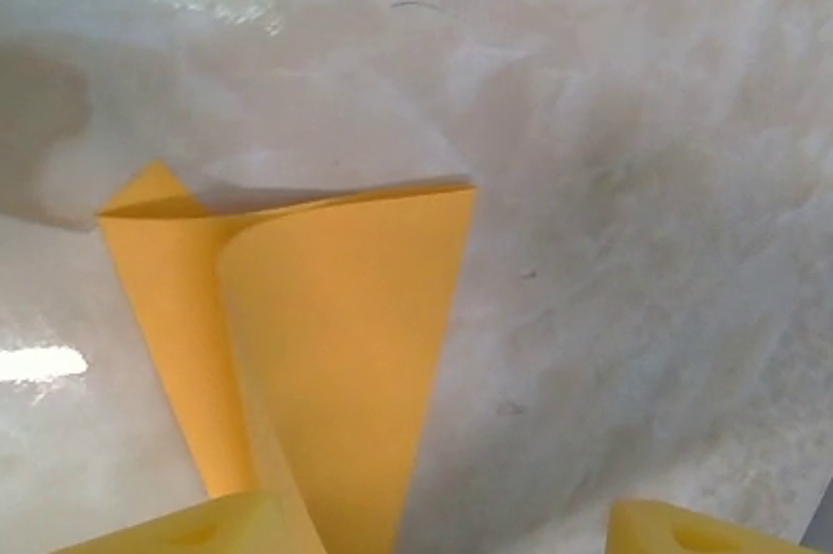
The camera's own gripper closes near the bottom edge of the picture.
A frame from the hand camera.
**Question:** Which direction, left or right, aligns the end effector with the orange-yellow paper at x=294, y=320? Tell me briefly.
**Answer:** Easy: left.

**Question:** How much approach distance remains between the fingertips and the orange-yellow paper at x=294, y=320? Tell me briefly.
**Answer:** About 67 millimeters, forward only.

